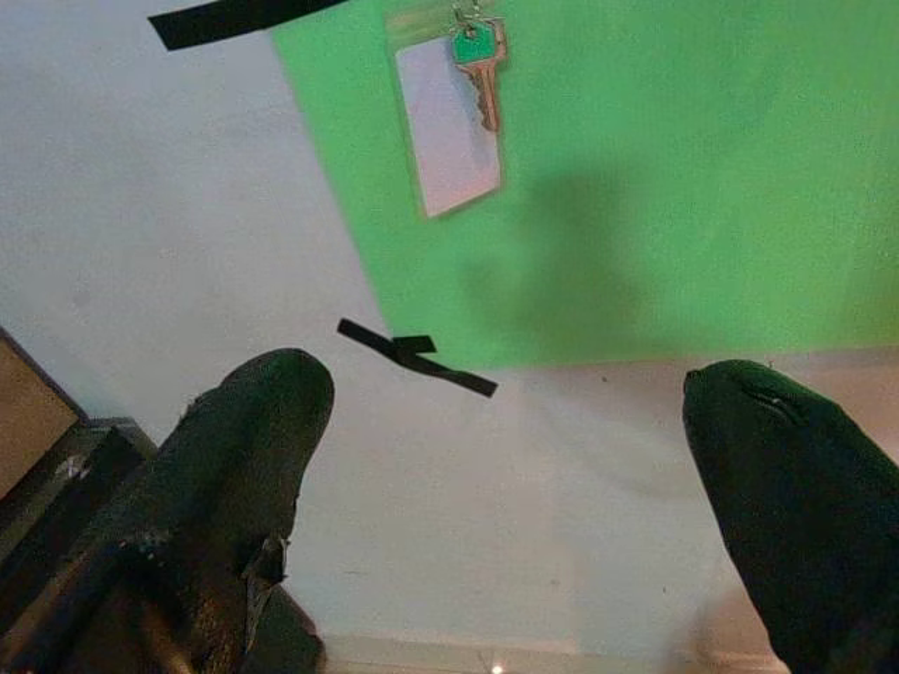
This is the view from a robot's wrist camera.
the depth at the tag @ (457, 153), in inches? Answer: The tag @ (457, 153) sits 11 inches from the camera.
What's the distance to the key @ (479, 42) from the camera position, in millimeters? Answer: The key @ (479, 42) appears at a camera distance of 252 millimeters.
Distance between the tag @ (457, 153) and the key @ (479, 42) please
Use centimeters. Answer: Going straight from the tag @ (457, 153) to the key @ (479, 42) covers 5 centimeters.
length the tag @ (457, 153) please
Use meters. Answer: At its longest, the tag @ (457, 153) measures roughly 0.08 meters.
